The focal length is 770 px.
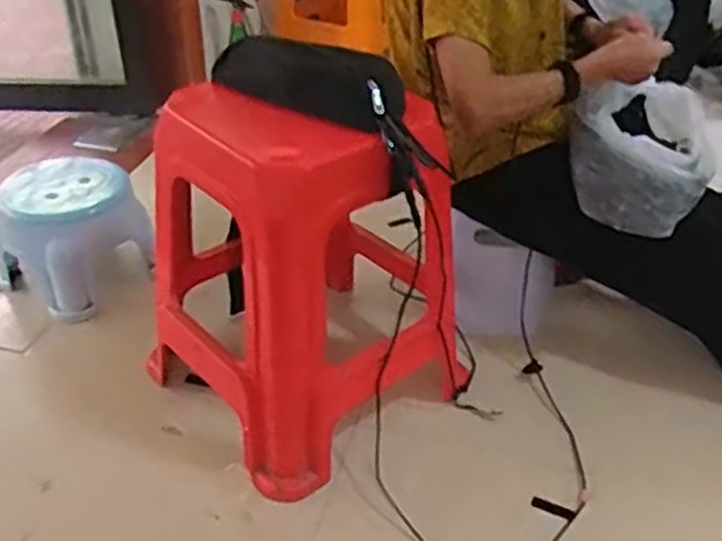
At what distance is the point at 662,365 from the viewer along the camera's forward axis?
1280mm

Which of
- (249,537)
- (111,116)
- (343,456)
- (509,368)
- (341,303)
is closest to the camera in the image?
(249,537)

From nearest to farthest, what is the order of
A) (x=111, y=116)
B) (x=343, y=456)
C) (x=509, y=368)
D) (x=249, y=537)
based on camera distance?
(x=249, y=537)
(x=343, y=456)
(x=509, y=368)
(x=111, y=116)

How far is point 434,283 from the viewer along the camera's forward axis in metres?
1.07

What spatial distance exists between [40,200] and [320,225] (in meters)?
0.63

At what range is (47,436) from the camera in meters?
1.17

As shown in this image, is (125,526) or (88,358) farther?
(88,358)

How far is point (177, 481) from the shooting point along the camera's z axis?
109.0 centimetres

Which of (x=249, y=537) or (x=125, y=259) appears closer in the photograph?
(x=249, y=537)

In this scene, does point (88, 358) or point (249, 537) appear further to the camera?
point (88, 358)

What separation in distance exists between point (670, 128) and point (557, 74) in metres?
0.26

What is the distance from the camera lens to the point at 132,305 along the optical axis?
4.517 ft

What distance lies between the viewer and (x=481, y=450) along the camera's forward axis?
3.705ft

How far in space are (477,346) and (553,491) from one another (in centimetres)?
29.7

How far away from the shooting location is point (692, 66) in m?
2.06

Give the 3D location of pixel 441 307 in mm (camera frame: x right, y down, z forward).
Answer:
(115, 53, 1102)

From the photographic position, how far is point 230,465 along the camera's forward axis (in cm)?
110.4

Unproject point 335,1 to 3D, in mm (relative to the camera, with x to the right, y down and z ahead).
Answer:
(-73, -783, 2245)

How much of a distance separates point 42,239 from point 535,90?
2.787ft

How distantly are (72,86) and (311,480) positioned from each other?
1.28 metres

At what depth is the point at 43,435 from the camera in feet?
3.85

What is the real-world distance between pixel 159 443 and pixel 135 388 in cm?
12.3

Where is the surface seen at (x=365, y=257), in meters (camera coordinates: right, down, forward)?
(0.009, -0.024, 1.412)
